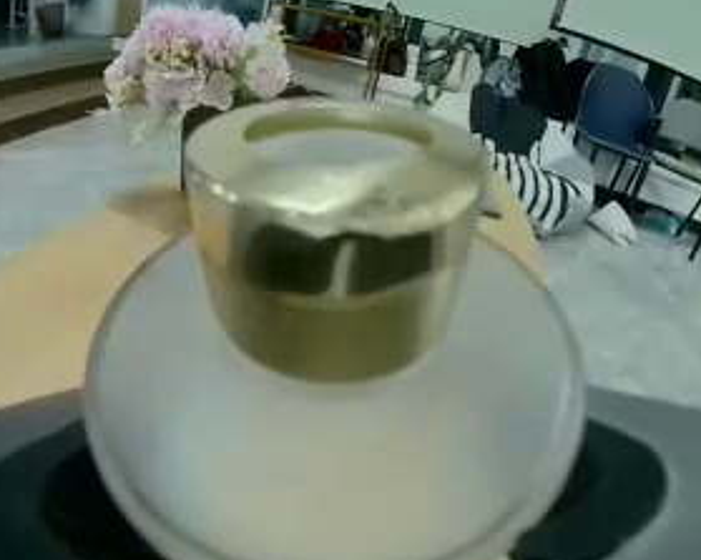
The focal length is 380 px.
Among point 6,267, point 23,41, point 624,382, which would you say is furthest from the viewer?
point 23,41

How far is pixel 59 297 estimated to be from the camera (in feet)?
0.826

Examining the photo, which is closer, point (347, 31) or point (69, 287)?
point (69, 287)

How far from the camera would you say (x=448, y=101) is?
5.645ft

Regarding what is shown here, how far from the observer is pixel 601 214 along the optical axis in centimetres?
172.7

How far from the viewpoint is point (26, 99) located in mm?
1258

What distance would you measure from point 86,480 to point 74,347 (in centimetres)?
20.5

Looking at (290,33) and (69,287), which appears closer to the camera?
(69,287)

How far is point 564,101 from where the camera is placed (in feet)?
6.095

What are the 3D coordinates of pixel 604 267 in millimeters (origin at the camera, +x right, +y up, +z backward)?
(1047, 7, -1460)

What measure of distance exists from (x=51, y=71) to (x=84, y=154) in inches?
30.37

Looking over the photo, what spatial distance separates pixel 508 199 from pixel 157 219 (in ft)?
1.755

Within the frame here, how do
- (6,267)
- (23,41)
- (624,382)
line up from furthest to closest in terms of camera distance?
(23,41)
(624,382)
(6,267)

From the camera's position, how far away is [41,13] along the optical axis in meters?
1.555

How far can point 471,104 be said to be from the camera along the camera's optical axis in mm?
1737

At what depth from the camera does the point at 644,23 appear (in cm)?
154.4

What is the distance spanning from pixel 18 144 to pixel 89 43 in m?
1.128

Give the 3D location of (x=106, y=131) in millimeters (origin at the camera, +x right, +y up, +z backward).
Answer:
(-1081, 609, -1383)

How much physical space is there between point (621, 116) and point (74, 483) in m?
2.390

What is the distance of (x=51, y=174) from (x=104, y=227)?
1119 millimetres

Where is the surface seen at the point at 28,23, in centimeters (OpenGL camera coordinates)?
(-226.6, 165.9, -169.2)

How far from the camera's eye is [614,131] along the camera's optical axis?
172.5 cm
